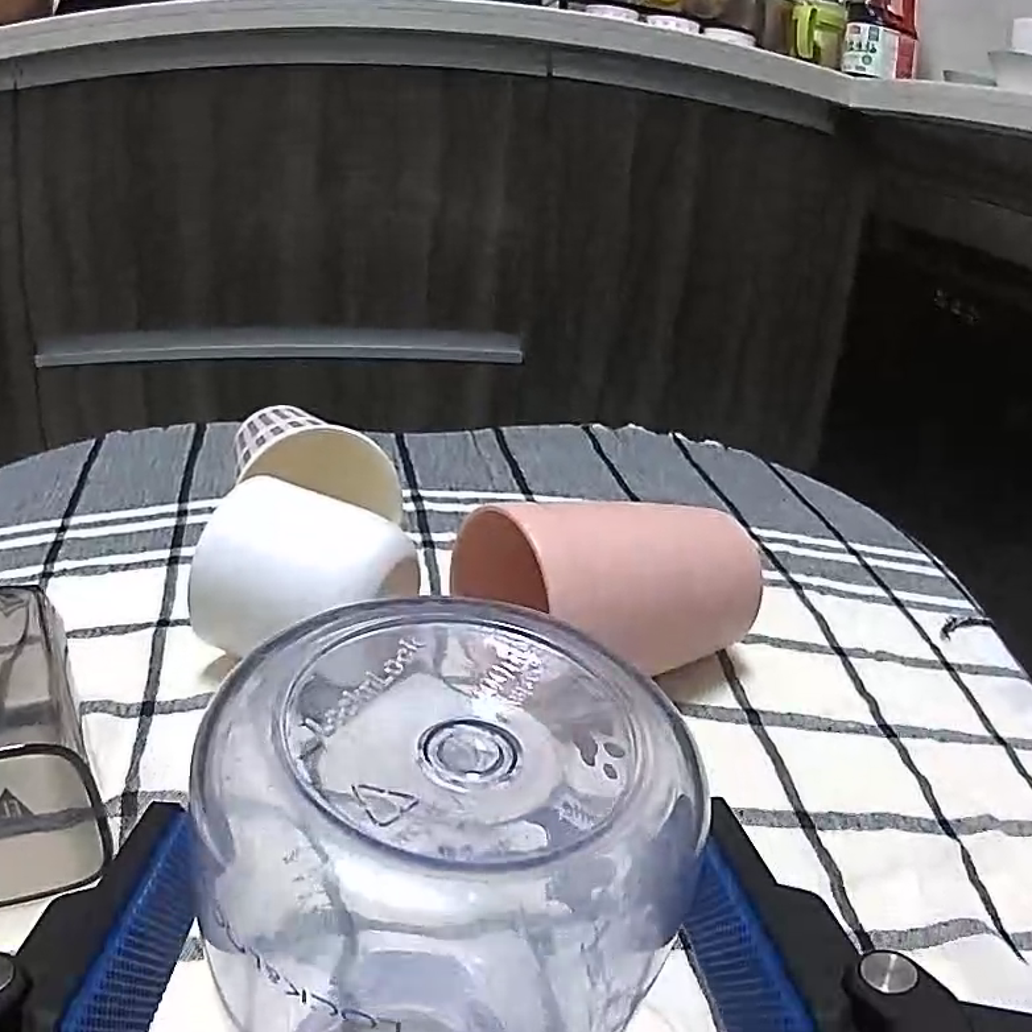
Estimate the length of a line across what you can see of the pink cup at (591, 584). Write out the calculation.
Real size ≈ 11.8 cm
Edge pixels: (450, 575), (760, 595)
Size in the image = √((760 − 450)² + (595 − 575)²) = 311 px
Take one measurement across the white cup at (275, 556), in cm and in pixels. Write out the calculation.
Real size ≈ 6.9 cm
Edge pixels: (189, 587), (381, 518)
Size in the image = √((381 − 189)² + (587 − 518)²) = 204 px
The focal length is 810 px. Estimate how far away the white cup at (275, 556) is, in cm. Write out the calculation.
Distance = focal length × real size ÷ size in the image = 810 × 6.9 ÷ 204 = 27.4 cm
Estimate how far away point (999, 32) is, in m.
0.682
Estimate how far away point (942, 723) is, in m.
0.286
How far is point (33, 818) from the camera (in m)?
0.211
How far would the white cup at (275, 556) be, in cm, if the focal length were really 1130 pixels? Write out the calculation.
Distance = focal length × real size ÷ size in the image = 1130 × 6.9 ÷ 204 = 38.2 cm
